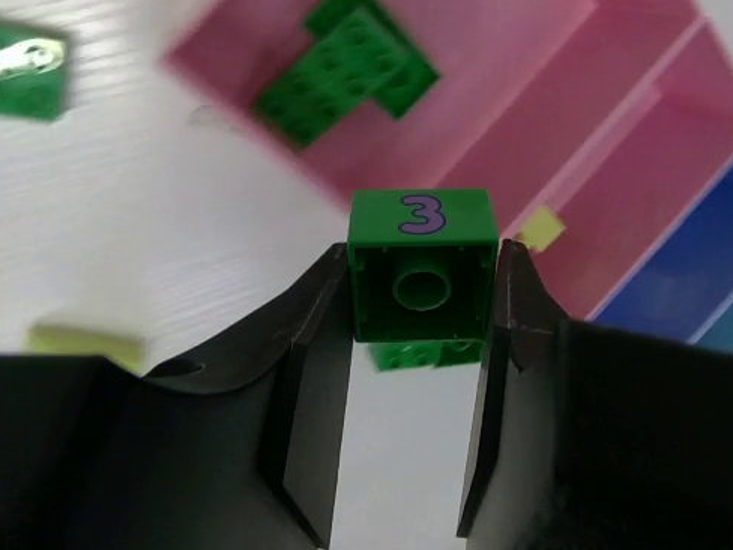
Please report the left/right offset of the dark green lego @ 424,245 from the gripper.
Just about 0.8 centimeters to the right.
Along the viewing direction, how far away is the dark green lego @ 424,245?
About 13.4 centimeters.
